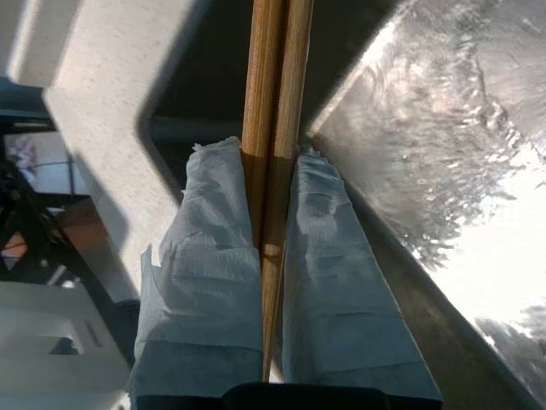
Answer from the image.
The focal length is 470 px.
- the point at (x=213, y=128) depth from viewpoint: 0.419 m
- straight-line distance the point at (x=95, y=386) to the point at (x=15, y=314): 0.108 m
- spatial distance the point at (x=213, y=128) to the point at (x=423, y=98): 0.191 m
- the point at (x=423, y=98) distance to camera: 0.439 m
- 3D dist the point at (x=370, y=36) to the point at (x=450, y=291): 0.245 m
